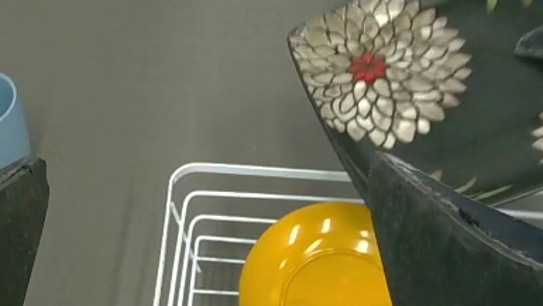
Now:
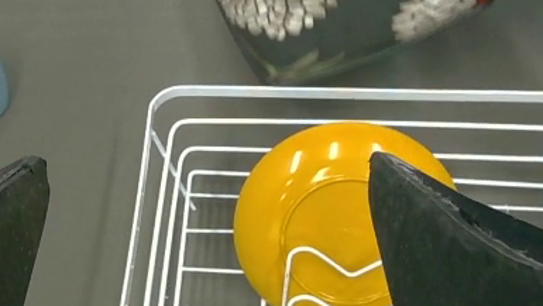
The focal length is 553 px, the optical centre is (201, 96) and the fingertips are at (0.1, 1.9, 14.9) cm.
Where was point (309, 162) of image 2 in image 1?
[308, 235]
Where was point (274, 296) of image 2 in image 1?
out of view
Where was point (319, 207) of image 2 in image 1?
[315, 276]
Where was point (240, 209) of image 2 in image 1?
[245, 273]
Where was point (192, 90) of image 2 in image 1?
[208, 167]
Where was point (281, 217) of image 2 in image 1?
[281, 283]
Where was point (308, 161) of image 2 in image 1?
[308, 234]
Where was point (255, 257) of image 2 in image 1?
out of view
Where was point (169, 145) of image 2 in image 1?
[183, 214]
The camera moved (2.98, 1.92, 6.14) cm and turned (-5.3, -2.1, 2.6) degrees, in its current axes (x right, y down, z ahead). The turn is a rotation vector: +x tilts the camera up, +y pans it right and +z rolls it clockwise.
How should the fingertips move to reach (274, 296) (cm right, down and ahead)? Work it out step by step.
Match in image 1: out of view, so can't triangulate
Depth by eye ≈ 37.4 cm
Right of the camera = (x - centre x) × depth / focal length = (274 - 201) × 37.4 / 553 = 4.9 cm
Down from the camera = (y - centre y) × depth / focal length = (296 - 96) × 37.4 / 553 = 13.5 cm
From the fingertips = (right, down, depth) - fingertips = (4.9, 13.5, 37.4) - (0.1, 1.9, 14.9) = (4.8, 11.6, 22.5) cm
Between the fingers? no
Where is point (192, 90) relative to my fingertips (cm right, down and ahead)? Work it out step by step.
Match in image 1: (208, 167)
Lens distortion: small
With the camera's turn undone = (208, 167) rotated by (5.3, 2.1, -2.6) degrees = (230, 115)
Shift in x = 230 - 192 = 38 px
Pixels from centre = 230 - 201 = 29 px
Depth = (focal length × move right - pixels from centre × move ahead) / shift = (553 × 2.98 - 29 × 6.14) / 38 = (1647.94 - 178.06) / 38 = 1469.88 / 38 = 38.7 cm
Right of the camera = (x - centre x) × depth / focal length = (192 - 201) × 38.7 / 553 = -0.6 cm
Down from the camera = (y - centre y) × depth / focal length = (90 - 96) × 38.7 / 553 = -0.4 cm
From the fingertips = (right, down, depth) - fingertips = (-0.6, -0.4, 38.7) - (0.1, 1.9, 14.9) = (-0.7, -2.3, 23.8) cm
Between the fingers? no
